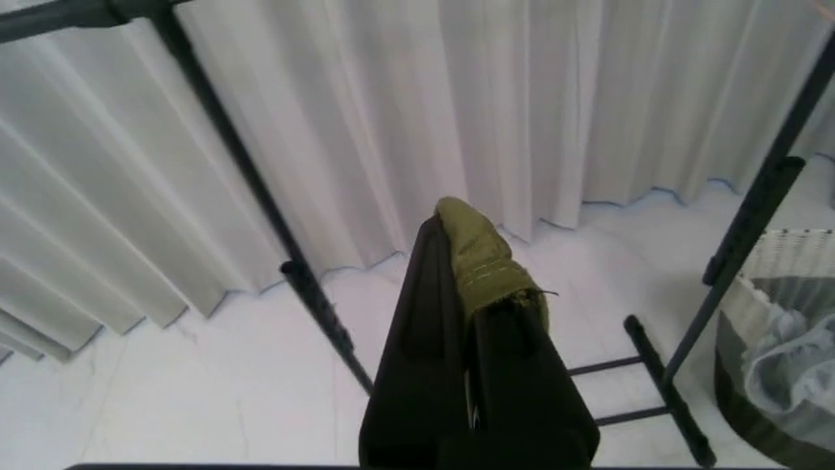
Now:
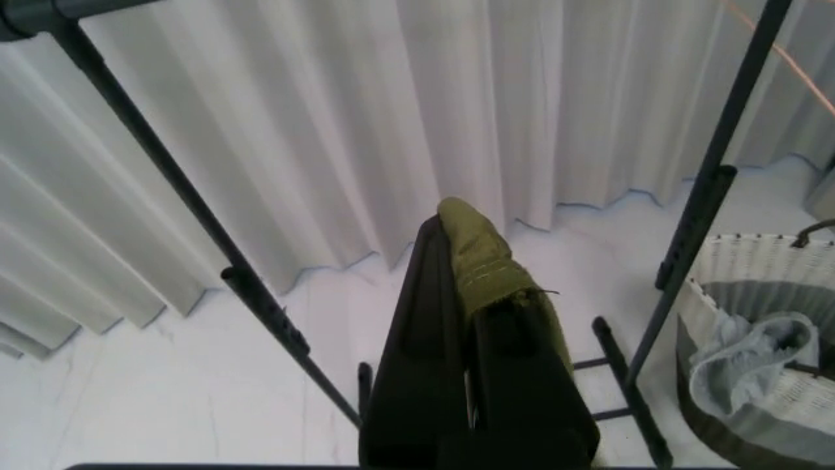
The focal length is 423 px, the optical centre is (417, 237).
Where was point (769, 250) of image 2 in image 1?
[816, 245]
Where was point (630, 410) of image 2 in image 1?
[668, 409]
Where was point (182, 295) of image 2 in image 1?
[204, 296]
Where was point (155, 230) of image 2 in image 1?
[181, 230]
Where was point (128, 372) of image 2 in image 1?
[151, 374]
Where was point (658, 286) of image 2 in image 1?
[706, 281]
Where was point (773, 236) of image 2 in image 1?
[821, 231]
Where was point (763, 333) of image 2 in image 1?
[825, 328]
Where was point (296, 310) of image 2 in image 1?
hidden
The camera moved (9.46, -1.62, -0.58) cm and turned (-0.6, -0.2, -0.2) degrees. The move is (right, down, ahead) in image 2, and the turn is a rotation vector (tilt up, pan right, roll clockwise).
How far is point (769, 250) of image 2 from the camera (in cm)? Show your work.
Same point in image 1: (816, 245)
Lens distortion: small
With the camera's turn undone = (816, 245) rotated by (0.6, 0.2, 0.2) degrees = (819, 242)
Disparity in x = 819 − 769 = 50 px
Pixels from centre = 819 − 417 = 402 px
Depth = (focal length × move right − pixels from centre × move ahead) / disparity = (423 × 9.46 − 402 × (-0.58)) / 50 = (4001.58 − (-233.16)) / 50 = 4234.74 / 50 = 84.7 cm
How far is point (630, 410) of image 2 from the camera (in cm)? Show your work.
Same point in image 1: (668, 409)
Lens distortion: small
With the camera's turn undone = (668, 409) rotated by (0.6, 0.2, 0.2) degrees = (668, 405)
Disparity in x = 668 − 630 = 38 px
Pixels from centre = 668 − 417 = 251 px
Depth = (focal length × move right − pixels from centre × move ahead) / disparity = (423 × 9.46 − 251 × (-0.58)) / 38 = (4001.58 − (-145.58)) / 38 = 4147.16 / 38 = 109.1 cm
